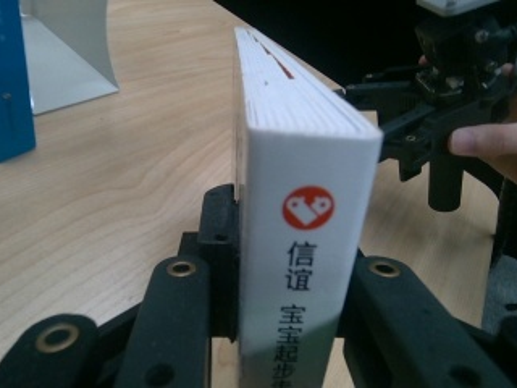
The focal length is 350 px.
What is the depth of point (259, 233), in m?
0.056
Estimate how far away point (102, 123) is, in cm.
27.7
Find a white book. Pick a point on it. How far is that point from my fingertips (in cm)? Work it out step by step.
Where the fingertips would meet: at (255, 217), depth: about 11.4 cm
White book: at (309, 141), depth: about 4.9 cm
Forward = object depth - fingertip depth = 4.9 - 11.4 = -6.5 cm
Right of the fingertips: about 0.2 cm
Down from the fingertips: about -1.5 cm
Straight-line distance = sqrt(forward^2 + right^2 + down^2) = sqrt((-6.5)^2 + 0.2^2 + (-1.5)^2) = 6.7 cm
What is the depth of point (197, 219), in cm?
24.6
